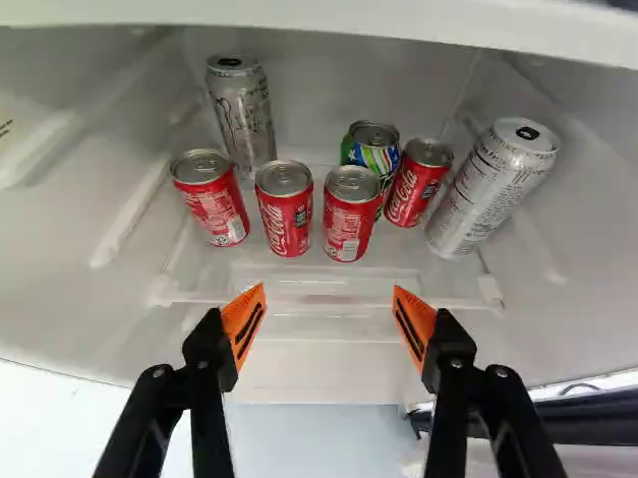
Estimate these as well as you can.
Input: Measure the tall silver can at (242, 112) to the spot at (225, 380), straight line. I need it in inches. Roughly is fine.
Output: ~10 inches
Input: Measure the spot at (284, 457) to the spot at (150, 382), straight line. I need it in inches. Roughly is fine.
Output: ~21 inches
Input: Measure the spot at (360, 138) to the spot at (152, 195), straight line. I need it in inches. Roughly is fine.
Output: ~9 inches
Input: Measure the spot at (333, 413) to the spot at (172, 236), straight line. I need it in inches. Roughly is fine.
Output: ~20 inches
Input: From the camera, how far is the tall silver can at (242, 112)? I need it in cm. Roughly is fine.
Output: Estimated at 27 centimetres.
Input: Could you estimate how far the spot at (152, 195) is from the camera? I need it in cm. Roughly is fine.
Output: The depth is 26 centimetres.
